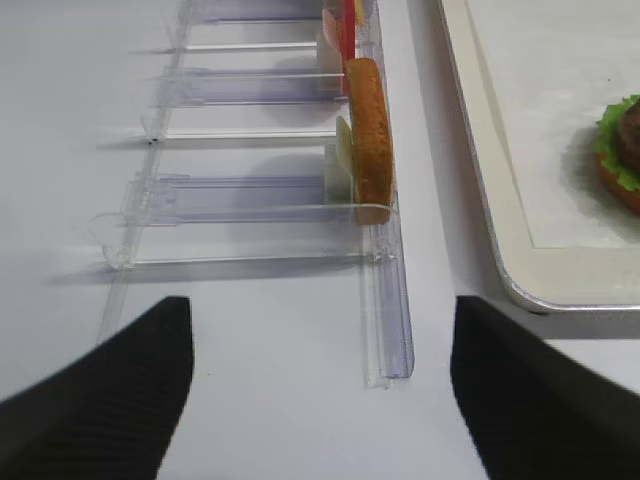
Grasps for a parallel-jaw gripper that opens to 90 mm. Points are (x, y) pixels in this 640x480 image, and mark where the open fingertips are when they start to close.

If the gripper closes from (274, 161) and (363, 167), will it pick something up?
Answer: No

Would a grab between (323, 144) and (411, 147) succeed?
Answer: Yes

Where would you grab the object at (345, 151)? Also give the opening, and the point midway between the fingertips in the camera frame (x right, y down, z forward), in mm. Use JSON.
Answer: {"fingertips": [[325, 140], [401, 131]], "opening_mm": 45, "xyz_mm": [24, -47, 283]}

